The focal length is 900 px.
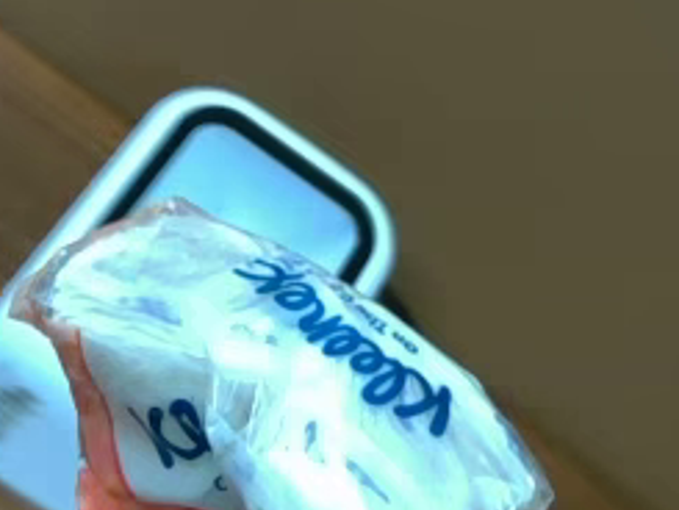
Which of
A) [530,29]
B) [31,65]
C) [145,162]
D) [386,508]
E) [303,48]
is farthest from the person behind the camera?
[31,65]

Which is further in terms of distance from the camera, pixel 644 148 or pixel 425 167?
pixel 425 167

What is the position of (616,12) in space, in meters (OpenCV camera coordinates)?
(0.086, -0.075, 0.276)

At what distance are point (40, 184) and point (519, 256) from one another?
0.19m

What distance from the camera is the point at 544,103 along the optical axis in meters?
0.31

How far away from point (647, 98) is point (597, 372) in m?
0.13

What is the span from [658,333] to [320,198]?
15.0 cm

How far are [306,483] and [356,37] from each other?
257mm

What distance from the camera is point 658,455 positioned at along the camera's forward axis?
1.259 ft

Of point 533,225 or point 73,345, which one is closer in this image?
point 73,345

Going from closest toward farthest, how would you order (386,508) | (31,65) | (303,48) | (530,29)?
(386,508), (530,29), (303,48), (31,65)

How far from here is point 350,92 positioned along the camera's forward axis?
33.3cm

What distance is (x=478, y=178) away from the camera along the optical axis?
335mm

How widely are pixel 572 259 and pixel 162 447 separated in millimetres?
269

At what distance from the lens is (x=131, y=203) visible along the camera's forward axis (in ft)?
0.86

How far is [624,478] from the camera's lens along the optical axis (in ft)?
1.32

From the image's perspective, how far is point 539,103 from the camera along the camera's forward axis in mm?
307

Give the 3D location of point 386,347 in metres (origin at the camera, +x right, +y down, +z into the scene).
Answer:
(0.005, 0.009, 0.090)

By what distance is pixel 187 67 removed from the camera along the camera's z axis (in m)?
0.36

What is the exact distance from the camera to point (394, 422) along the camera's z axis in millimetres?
85

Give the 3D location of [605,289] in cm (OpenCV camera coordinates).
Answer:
(10.2, 1.3, 34.3)

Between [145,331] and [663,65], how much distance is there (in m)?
0.23
